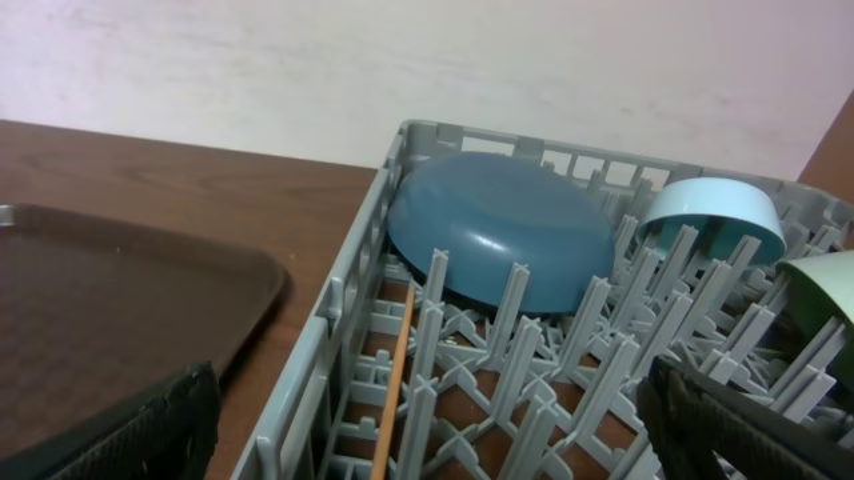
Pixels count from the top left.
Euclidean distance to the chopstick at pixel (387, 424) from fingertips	6.8 inches.
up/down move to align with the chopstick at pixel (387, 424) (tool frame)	5.2 inches down.
